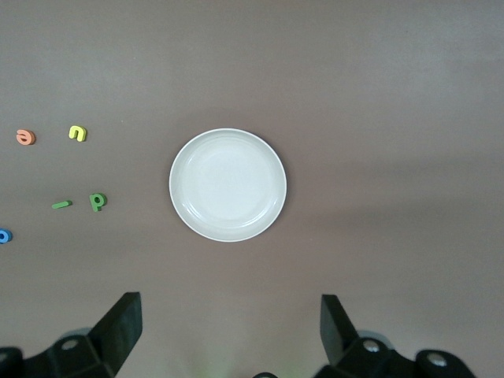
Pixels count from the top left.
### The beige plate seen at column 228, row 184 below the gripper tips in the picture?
No

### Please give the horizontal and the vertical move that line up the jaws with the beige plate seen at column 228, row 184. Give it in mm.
Left by 30 mm, then up by 26 mm

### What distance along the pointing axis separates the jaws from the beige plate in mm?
375 mm

